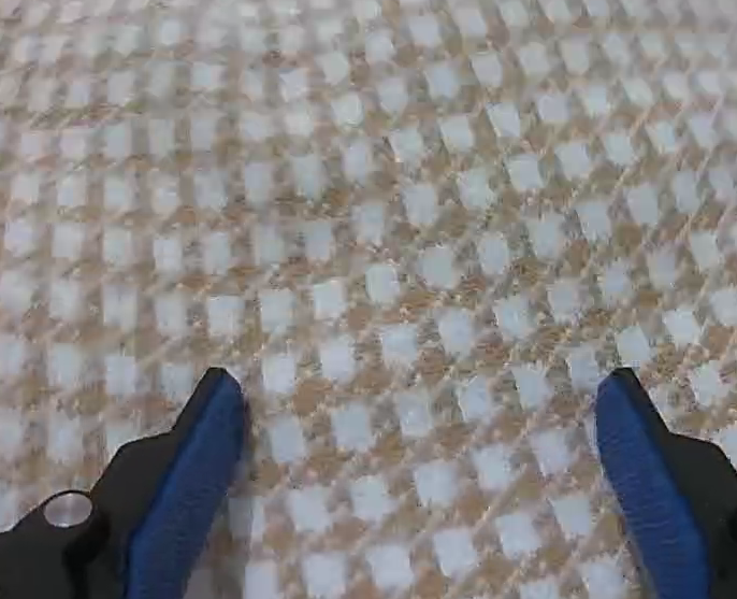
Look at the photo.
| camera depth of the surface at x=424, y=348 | 11.8 centimetres |
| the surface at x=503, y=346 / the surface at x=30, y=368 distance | 8.8 centimetres |
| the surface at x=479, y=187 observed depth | 12.8 centimetres |
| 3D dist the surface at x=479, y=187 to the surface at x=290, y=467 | 6.4 centimetres |
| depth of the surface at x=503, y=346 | 11.7 centimetres |
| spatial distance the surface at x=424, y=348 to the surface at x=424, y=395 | 0.9 centimetres |
